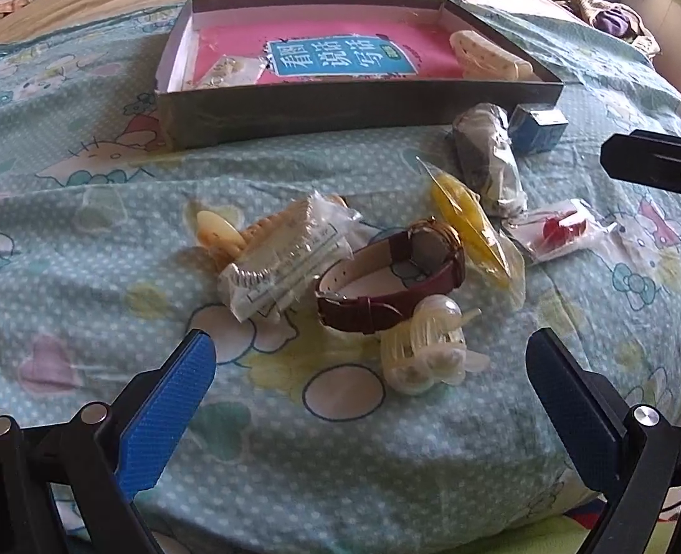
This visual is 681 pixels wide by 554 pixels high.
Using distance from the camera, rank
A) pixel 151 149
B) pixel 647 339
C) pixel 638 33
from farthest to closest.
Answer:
pixel 638 33, pixel 151 149, pixel 647 339

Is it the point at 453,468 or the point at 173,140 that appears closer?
the point at 453,468

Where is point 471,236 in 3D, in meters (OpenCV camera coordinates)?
(0.060, -0.018, 0.166)

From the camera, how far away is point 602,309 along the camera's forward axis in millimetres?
186

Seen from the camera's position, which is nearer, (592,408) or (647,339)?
(592,408)

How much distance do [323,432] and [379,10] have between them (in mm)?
423

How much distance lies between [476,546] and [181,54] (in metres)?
0.41

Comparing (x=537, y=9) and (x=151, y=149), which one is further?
(x=537, y=9)

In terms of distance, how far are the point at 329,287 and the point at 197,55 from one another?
0.855 feet

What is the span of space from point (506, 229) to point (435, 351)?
0.11m

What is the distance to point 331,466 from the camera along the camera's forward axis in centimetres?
14.3

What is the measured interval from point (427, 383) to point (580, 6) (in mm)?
1814

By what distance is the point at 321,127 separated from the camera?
0.23 m

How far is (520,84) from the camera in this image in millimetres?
231

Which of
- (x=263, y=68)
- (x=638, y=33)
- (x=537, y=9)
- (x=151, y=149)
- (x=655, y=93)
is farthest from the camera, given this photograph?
(x=638, y=33)

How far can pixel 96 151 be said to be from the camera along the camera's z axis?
214mm

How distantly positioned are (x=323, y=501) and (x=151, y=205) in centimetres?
16.3

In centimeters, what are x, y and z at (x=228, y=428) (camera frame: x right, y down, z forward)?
(-4.6, 6.2, 14.3)

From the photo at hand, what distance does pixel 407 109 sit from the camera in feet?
0.76

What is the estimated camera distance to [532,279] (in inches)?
7.58

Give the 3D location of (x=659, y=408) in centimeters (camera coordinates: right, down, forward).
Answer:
(20.0, 9.3, 17.2)

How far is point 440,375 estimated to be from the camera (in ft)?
0.46

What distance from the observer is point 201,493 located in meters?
0.13
